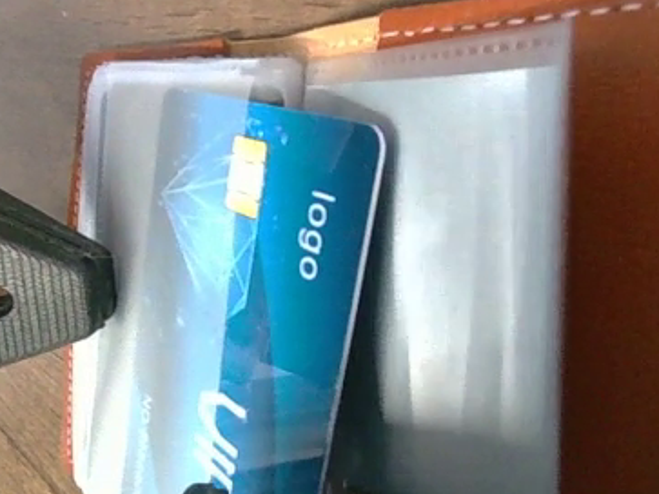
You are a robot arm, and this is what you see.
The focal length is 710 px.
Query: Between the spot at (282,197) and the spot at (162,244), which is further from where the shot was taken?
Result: the spot at (162,244)
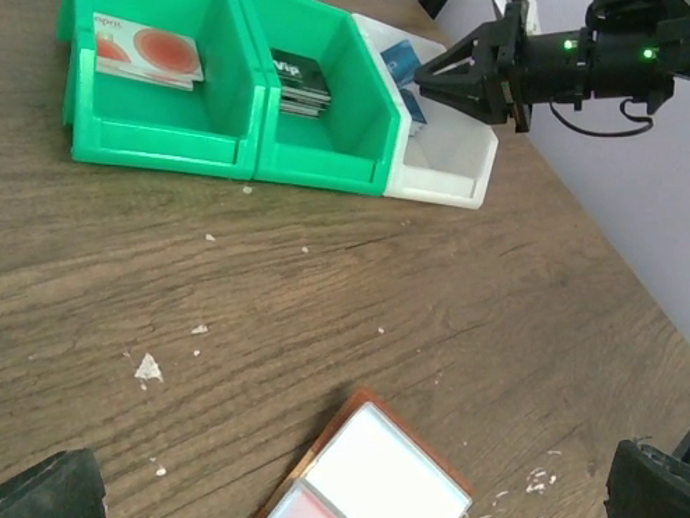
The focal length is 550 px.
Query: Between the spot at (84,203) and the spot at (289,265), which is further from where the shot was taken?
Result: the spot at (289,265)
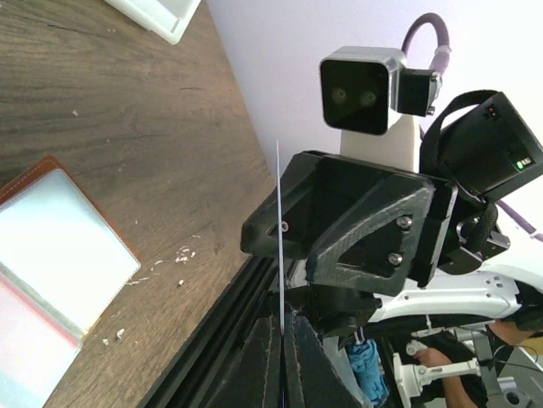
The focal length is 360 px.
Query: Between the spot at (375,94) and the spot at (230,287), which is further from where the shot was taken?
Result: the spot at (230,287)
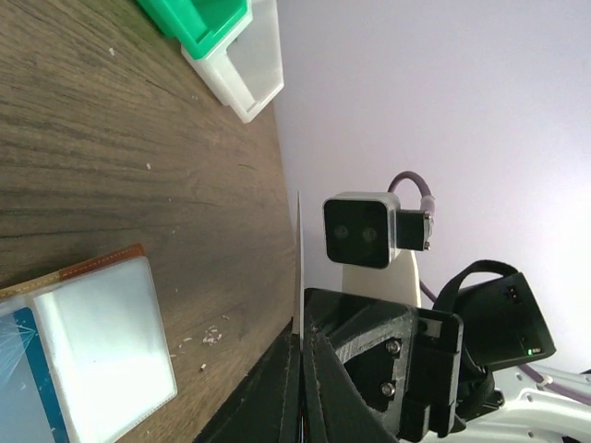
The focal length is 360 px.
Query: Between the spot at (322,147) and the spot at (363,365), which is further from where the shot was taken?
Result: the spot at (322,147)
